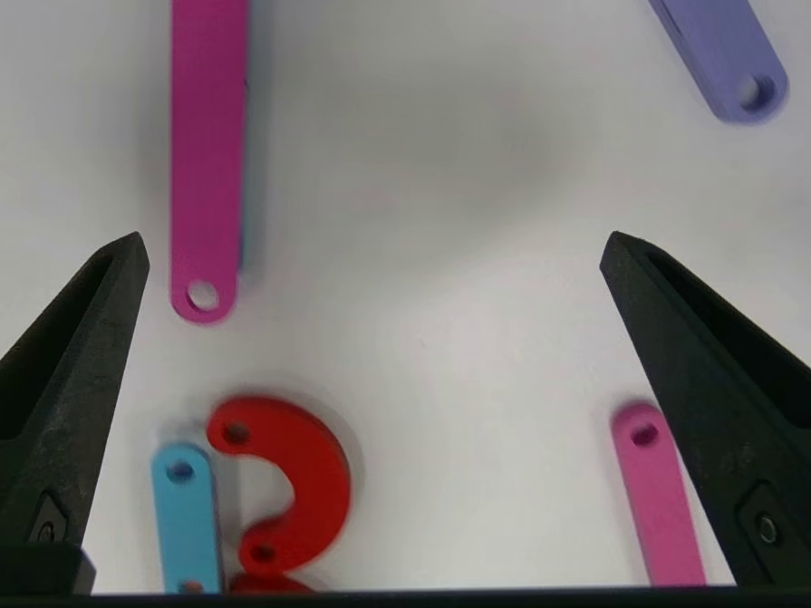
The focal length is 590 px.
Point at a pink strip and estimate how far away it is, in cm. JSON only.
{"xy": [217, 85], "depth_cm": 15.6}
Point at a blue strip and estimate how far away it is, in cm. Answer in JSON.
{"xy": [181, 468], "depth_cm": 20.1}
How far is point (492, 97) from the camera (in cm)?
17.2
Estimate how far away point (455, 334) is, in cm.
19.3
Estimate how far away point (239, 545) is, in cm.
21.0
